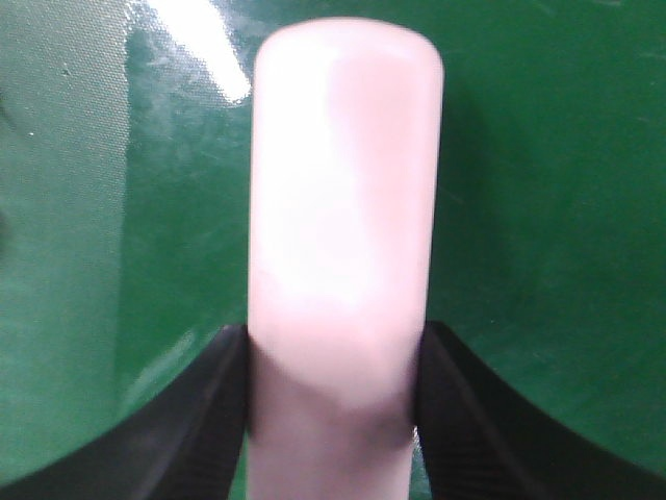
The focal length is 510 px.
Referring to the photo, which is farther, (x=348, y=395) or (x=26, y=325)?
(x=26, y=325)

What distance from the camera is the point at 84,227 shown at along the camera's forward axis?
221 millimetres

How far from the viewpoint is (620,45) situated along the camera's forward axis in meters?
0.186

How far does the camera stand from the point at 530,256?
0.211 metres

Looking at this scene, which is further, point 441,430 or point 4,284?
point 4,284

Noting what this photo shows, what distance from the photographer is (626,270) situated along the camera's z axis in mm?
210

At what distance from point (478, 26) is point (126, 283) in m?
0.178

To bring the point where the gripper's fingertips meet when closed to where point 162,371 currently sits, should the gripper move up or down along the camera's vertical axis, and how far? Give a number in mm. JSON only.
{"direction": "down", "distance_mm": 34}

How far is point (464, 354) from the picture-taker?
10.8 centimetres

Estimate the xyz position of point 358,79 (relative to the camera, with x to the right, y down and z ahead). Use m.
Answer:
(0.005, -0.032, 0.108)

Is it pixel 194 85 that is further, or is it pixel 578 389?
pixel 578 389

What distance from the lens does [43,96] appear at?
0.676 feet

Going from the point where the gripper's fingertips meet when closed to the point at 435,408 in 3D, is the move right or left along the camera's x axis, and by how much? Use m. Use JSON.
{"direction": "right", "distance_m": 0.021}

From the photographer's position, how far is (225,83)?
20.0cm

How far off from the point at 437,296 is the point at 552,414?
0.235 feet

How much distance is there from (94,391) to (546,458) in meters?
0.231

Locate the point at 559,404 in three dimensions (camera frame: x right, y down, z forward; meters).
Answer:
(0.100, 0.076, 0.231)

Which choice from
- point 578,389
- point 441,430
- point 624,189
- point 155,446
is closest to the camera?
point 155,446

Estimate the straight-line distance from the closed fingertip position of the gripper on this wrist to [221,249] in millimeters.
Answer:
113

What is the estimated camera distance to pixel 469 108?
19.6 cm

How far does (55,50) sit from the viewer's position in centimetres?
20.1

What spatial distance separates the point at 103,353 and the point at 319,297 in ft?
0.553

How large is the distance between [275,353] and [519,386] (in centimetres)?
15.1

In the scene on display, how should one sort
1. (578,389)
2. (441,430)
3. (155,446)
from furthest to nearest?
(578,389) → (441,430) → (155,446)

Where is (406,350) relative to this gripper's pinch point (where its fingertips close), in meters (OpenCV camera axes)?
(0.017, -0.003, 0.000)

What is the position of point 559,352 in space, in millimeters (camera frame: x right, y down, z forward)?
(97, 51, 223)

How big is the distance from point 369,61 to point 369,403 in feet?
0.221
